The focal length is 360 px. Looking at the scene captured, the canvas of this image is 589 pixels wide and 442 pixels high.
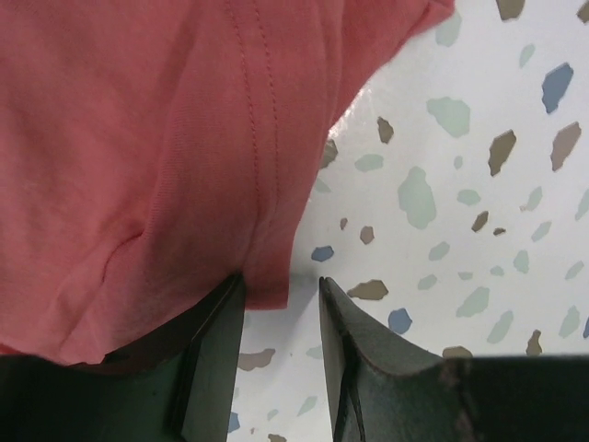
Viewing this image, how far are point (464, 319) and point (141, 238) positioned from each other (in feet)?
0.52

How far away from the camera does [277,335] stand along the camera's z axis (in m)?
0.17

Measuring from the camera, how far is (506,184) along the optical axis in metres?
0.16

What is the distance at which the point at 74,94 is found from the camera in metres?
0.12

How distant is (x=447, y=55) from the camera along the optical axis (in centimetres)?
13.2

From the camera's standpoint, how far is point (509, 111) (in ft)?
0.47

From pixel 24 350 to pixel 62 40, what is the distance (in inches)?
4.49

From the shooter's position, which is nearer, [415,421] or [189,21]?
[415,421]

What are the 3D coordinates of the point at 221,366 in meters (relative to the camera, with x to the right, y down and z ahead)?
(-0.022, 0.040, 0.100)

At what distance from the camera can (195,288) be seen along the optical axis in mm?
128

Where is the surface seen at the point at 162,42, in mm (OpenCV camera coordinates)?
(-44, -58, 114)

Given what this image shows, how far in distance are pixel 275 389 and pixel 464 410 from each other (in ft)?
0.53

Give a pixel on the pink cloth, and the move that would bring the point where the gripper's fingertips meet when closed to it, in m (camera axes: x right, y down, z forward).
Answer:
[139, 139], offset (-0.047, -0.054, -0.025)

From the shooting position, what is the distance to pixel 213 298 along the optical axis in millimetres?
113

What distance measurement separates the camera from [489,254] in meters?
0.17

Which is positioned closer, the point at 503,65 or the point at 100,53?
the point at 100,53

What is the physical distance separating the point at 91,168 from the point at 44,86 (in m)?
0.03

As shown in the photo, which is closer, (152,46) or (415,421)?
(415,421)
